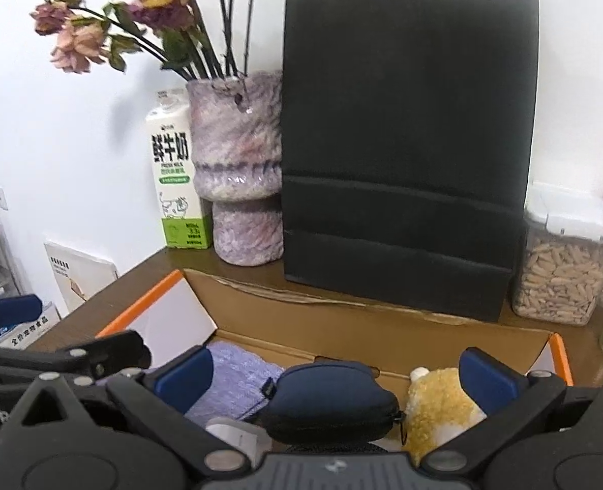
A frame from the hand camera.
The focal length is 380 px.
Question: Hey, which is nearer the camera, pixel [498, 267] or pixel [101, 300]?
Answer: Pixel [498, 267]

Question: Hey, which is nearer the camera, pixel [14, 264] or pixel [371, 152]?
Answer: Pixel [371, 152]

Question: Hey, which is nearer the camera, pixel [42, 270] or pixel [350, 184]?
Answer: Pixel [350, 184]

Question: Distance from pixel [73, 113] to pixel [350, 184]? Roughly is fine.
Answer: 724 millimeters

Question: How far does pixel [73, 113] lie from the point of view of this shot? Roughly is fine.
Answer: 730 millimeters

